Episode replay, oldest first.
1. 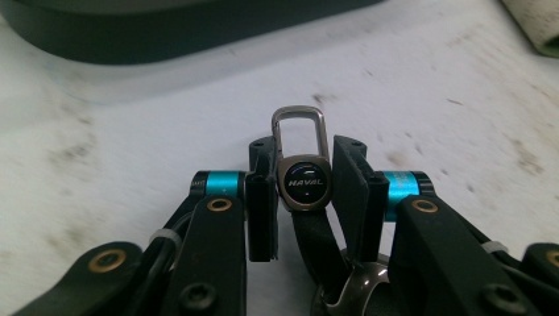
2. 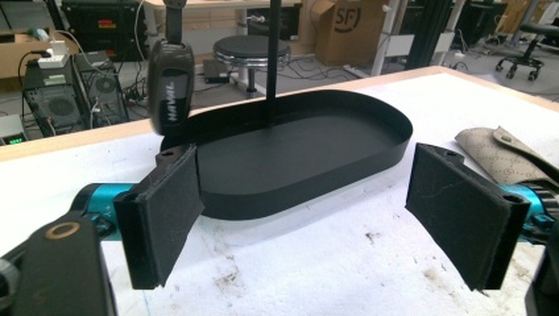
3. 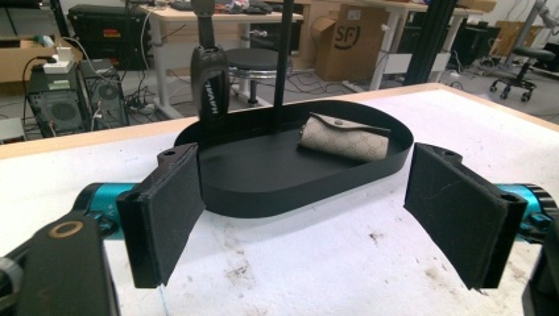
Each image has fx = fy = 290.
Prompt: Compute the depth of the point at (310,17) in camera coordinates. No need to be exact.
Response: 271cm

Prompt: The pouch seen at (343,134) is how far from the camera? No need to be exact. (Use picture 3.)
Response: 34cm

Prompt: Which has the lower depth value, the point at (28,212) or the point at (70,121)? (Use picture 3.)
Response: the point at (28,212)

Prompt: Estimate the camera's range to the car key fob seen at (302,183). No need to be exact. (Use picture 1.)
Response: 10cm

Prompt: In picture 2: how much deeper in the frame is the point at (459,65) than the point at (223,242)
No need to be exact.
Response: 278cm

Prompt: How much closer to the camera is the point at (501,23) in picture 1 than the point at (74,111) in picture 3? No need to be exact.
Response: 98cm

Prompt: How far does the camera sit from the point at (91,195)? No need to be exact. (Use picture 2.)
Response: 8cm

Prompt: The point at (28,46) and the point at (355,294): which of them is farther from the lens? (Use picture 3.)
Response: the point at (28,46)

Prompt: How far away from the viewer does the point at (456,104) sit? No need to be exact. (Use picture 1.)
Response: 17cm

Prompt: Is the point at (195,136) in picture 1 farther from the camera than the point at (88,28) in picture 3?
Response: nope

